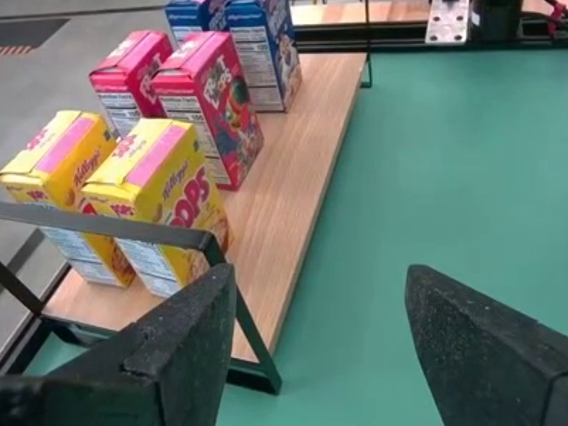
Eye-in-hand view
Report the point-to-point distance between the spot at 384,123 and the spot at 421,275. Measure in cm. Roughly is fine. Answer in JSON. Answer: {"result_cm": 44}
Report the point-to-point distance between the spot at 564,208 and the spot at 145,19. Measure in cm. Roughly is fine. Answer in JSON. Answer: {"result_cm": 309}
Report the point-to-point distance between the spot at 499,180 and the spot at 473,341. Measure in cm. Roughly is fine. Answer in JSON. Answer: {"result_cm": 40}
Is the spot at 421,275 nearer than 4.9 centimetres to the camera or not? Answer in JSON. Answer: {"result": false}
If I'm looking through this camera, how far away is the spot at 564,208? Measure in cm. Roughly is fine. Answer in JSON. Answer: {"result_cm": 40}
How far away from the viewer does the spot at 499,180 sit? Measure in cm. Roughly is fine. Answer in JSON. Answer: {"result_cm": 43}
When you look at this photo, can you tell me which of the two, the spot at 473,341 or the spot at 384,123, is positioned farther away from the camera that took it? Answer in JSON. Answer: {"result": "spot at 384,123"}
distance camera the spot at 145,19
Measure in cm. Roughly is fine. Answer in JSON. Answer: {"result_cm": 297}
